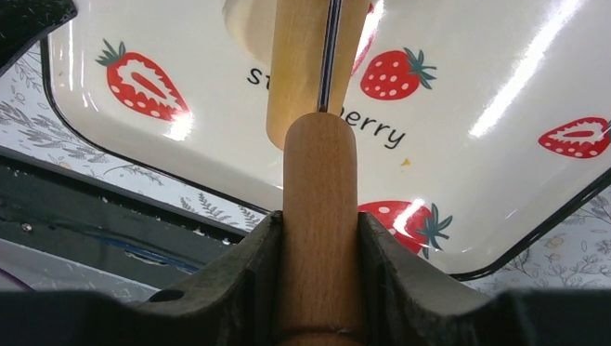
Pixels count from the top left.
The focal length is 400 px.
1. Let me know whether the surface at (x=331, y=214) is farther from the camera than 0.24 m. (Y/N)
N
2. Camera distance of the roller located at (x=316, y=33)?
0.165 m
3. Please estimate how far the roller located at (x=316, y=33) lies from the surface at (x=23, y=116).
0.265 m
